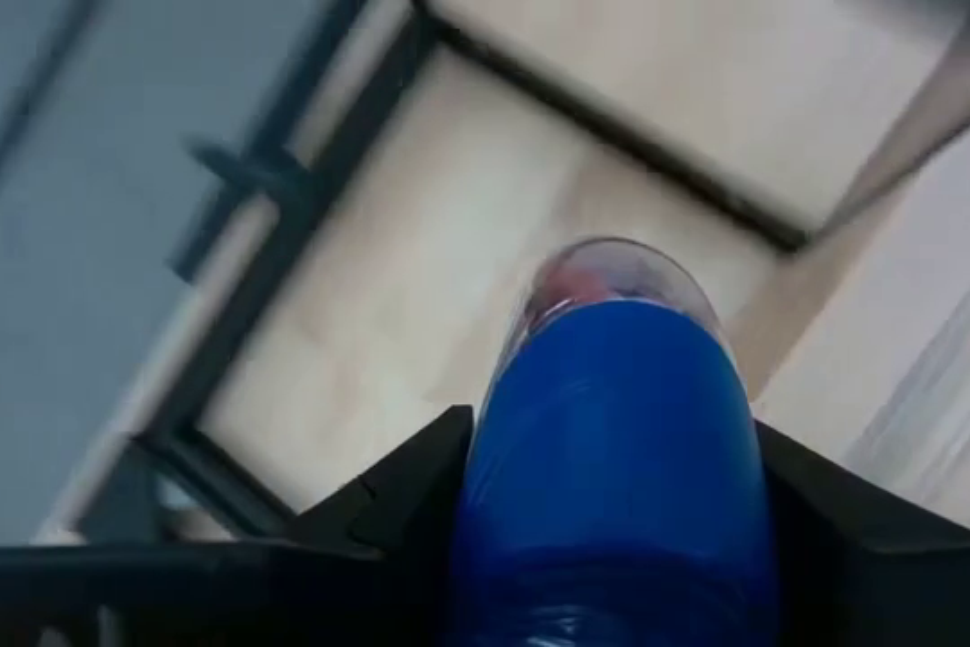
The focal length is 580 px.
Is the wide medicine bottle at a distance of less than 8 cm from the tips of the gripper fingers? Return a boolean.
true

